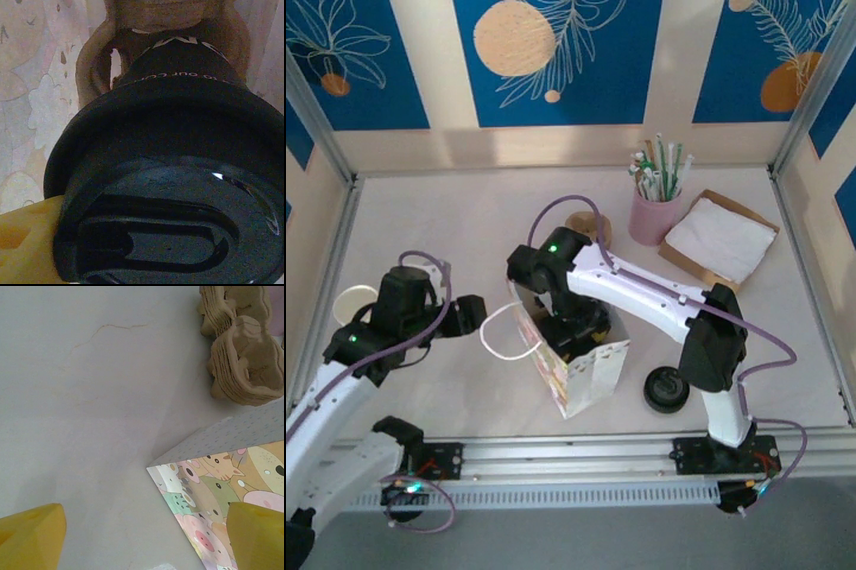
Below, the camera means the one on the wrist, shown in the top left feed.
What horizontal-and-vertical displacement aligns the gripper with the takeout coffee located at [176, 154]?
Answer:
0 centimeters left / 4 centimeters up
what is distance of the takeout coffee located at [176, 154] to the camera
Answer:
6 centimeters
